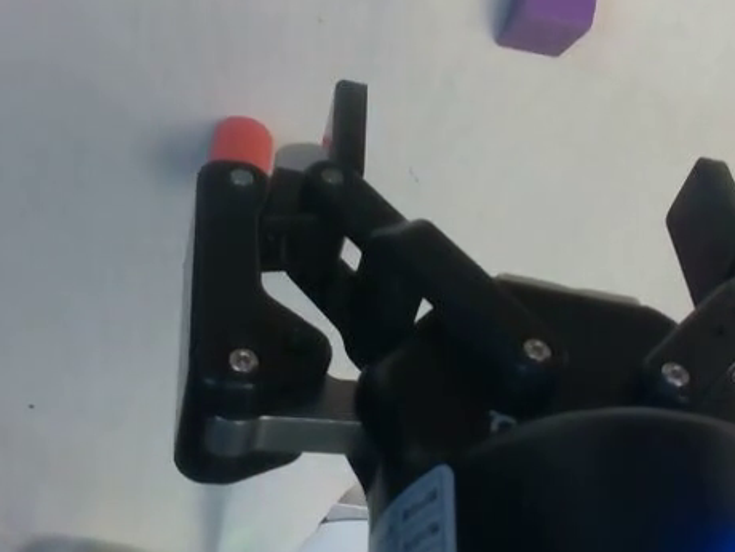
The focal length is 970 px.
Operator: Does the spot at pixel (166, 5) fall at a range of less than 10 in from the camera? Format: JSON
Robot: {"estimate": false}
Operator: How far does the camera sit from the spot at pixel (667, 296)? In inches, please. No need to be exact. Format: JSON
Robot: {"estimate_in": 21}
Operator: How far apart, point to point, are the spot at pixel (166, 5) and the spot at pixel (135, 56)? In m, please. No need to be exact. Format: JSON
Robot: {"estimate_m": 0.03}
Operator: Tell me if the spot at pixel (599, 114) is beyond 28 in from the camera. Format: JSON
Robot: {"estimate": false}
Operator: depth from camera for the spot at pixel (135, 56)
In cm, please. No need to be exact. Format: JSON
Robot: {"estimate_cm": 43}
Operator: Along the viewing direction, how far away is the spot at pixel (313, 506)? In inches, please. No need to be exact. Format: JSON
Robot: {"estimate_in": 24}
